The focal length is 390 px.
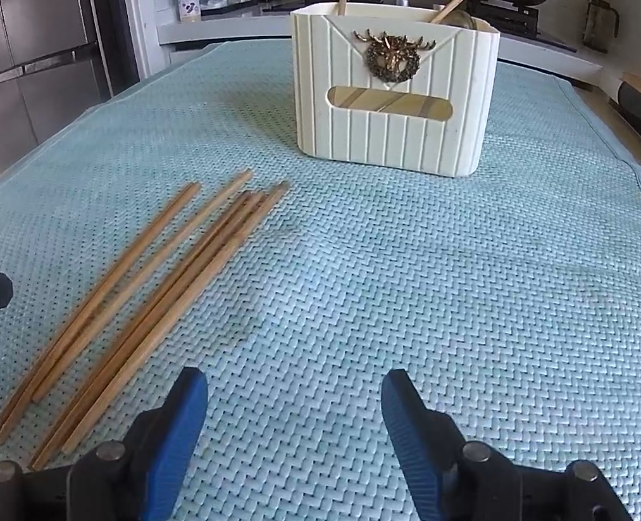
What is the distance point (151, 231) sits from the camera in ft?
0.825

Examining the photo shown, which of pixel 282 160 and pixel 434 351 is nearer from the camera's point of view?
pixel 434 351

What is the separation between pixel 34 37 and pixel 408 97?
1187 millimetres

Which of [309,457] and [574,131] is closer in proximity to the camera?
[309,457]

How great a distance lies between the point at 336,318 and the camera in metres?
0.202

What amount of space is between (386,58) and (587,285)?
0.209 metres

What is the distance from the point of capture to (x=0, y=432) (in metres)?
0.133

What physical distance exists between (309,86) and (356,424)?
0.246 metres

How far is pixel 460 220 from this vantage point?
10.41 inches

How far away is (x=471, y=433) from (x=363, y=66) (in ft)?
0.813

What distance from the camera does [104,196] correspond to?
0.978 ft

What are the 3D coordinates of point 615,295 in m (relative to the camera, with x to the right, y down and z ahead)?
(0.197, 0.021, 0.203)

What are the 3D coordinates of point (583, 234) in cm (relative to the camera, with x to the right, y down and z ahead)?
(21.0, -2.2, 25.8)

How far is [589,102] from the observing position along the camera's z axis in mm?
539

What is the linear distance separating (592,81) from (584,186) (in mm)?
523

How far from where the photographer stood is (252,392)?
6.56 inches

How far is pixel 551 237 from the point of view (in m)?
0.254

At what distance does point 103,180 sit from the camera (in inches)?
12.63

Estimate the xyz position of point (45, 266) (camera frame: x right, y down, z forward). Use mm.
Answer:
(-199, 3, 232)

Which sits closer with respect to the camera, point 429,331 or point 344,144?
point 429,331

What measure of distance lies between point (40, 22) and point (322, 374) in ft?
4.068

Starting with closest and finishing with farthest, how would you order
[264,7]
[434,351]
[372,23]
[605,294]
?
[434,351], [605,294], [372,23], [264,7]

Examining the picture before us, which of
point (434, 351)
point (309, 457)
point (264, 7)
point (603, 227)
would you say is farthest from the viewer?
point (264, 7)
